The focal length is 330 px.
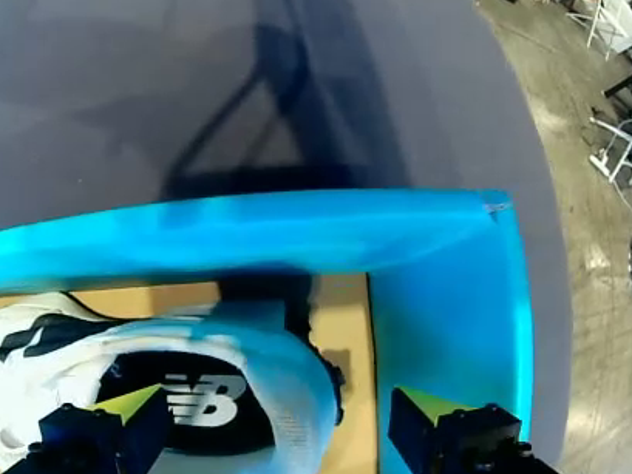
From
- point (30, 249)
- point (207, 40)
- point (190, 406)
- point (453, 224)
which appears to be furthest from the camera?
point (207, 40)

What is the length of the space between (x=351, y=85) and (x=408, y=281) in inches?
6.99

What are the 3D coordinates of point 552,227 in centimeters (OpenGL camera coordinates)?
(24.3, 1.6, -27.0)

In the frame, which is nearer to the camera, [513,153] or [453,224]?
[453,224]

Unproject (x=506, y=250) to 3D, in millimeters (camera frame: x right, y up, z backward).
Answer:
(58, -3, -88)

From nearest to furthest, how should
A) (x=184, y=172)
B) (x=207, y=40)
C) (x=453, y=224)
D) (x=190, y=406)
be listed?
(x=453, y=224), (x=190, y=406), (x=184, y=172), (x=207, y=40)

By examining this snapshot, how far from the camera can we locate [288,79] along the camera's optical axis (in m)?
0.245

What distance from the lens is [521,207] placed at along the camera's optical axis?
0.868 ft

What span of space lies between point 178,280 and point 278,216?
0.126m

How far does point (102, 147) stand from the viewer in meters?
0.208

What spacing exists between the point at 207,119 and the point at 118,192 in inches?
3.38

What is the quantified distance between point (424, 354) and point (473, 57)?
1.060 feet

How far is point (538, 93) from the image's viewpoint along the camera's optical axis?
4.625ft

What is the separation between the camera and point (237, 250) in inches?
4.23

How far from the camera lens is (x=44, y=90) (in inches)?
8.16

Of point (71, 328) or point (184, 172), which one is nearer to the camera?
point (71, 328)

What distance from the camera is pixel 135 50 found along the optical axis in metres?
0.229

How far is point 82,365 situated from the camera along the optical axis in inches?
3.66

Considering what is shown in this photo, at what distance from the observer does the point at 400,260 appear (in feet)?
0.534

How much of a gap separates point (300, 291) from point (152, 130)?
0.537 ft

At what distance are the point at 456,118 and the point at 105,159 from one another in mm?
298

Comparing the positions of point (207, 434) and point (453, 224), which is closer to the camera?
point (453, 224)

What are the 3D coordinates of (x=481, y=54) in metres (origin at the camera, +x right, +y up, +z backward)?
(0.194, 0.212, -0.299)
